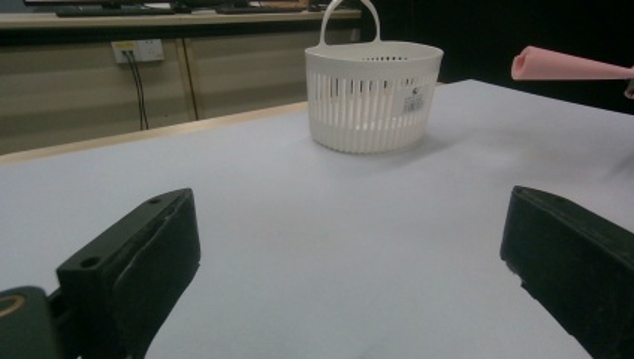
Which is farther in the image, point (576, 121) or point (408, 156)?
point (576, 121)

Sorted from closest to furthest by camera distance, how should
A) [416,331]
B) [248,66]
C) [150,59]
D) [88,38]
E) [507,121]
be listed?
[416,331]
[507,121]
[88,38]
[150,59]
[248,66]

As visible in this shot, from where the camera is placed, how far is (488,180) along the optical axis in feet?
1.027

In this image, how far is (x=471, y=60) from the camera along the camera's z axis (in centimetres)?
116.6

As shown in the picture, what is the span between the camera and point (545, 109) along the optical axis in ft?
1.610

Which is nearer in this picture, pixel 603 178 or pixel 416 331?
pixel 416 331

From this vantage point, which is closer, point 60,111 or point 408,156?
point 408,156

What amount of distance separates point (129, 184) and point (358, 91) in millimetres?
234

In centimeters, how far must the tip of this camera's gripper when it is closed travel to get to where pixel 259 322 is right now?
10.6

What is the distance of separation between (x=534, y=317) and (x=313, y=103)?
10.65 inches

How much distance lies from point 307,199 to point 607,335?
0.748 feet

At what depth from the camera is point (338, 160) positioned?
0.345 m

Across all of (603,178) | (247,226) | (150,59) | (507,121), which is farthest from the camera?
(150,59)

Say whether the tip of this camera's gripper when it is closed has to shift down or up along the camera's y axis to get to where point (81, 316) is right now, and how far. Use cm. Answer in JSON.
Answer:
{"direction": "down", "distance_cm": 1.7}

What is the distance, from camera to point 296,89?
1.705 meters

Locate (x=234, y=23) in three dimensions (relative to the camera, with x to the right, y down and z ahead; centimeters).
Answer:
(-35.3, -66.1, 136.3)

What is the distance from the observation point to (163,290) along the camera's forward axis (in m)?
0.073

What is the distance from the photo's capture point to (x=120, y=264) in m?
0.060

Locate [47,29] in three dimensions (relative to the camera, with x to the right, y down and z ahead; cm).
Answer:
(-87.9, -48.9, 104.7)

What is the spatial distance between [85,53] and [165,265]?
1.419 meters

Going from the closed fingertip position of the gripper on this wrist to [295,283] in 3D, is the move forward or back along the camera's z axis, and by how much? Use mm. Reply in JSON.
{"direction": "forward", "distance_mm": 89}

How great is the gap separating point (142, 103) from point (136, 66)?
5.76 inches

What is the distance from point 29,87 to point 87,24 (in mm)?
301

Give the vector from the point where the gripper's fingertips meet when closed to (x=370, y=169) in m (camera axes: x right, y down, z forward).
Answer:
(0.043, -0.018, 0.215)

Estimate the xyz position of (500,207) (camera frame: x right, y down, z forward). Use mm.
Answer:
(155, 23, 274)

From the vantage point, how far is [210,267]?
0.214m

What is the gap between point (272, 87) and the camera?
1632mm
